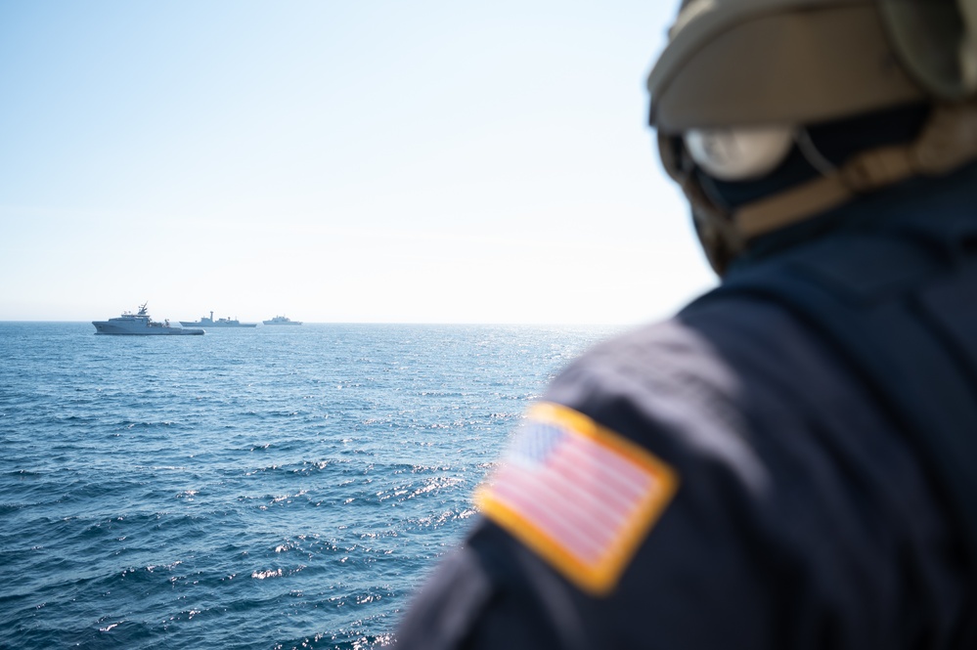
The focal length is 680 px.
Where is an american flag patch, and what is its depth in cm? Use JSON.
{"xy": [577, 494], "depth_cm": 30.3}
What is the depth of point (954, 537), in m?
0.303
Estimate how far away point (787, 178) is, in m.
0.412
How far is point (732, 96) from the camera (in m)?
0.401
